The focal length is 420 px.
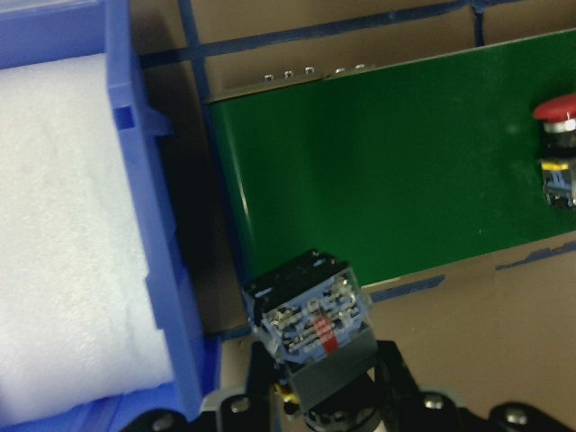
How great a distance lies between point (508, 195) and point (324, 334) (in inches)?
8.25

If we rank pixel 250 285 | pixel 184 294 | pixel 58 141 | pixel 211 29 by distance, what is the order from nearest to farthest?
pixel 250 285 < pixel 184 294 < pixel 58 141 < pixel 211 29

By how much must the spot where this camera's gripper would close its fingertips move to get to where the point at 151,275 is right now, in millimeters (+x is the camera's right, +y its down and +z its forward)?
(-87, -26, 63)

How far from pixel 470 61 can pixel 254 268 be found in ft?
0.64

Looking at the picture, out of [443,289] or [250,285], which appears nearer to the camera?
[250,285]

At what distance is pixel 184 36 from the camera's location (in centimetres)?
29.8

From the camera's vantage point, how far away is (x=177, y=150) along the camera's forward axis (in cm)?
30.8

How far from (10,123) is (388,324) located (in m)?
0.32

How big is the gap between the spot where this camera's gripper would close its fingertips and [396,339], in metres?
0.22

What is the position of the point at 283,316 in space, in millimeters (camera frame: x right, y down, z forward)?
(-3, 35, 143)

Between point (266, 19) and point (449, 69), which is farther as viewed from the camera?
point (266, 19)

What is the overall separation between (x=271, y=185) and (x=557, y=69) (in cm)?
21.1

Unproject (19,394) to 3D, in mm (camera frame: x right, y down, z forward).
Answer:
(-195, 128, 296)

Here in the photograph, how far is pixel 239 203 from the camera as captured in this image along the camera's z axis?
0.26 meters

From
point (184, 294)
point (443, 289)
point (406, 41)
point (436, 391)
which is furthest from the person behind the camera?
point (443, 289)

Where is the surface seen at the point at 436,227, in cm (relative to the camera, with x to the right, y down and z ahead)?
(10.0, 0.8, 28.7)

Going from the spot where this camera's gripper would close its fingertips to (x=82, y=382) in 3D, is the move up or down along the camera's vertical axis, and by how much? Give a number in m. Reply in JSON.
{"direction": "down", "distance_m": 0.065}

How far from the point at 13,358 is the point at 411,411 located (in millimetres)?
292

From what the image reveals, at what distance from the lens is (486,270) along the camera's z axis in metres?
0.36

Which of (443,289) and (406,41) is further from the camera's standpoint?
(443,289)

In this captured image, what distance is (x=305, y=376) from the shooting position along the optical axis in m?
0.14

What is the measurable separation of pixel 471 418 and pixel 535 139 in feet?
0.79

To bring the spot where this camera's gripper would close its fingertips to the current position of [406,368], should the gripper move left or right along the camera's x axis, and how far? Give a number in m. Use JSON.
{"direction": "right", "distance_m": 0.025}

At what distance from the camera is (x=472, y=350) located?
1.213 ft

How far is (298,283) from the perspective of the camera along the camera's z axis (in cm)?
15.2

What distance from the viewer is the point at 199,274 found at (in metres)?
0.32

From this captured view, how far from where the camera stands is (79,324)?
0.977 feet
